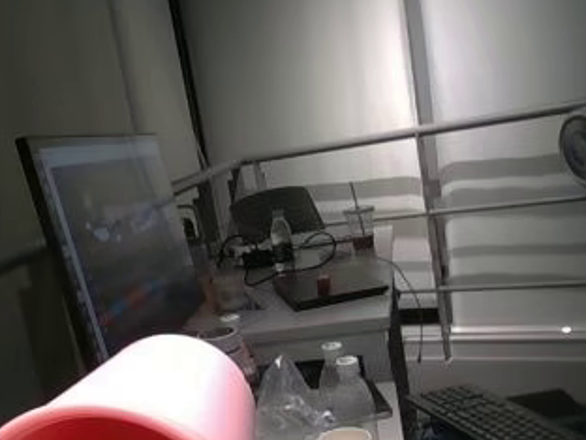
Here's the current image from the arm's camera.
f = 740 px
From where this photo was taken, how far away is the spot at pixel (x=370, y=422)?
Its depth is about 1.10 meters.
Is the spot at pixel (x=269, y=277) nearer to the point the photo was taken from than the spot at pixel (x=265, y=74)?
yes
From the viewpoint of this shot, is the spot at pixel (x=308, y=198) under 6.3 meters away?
yes
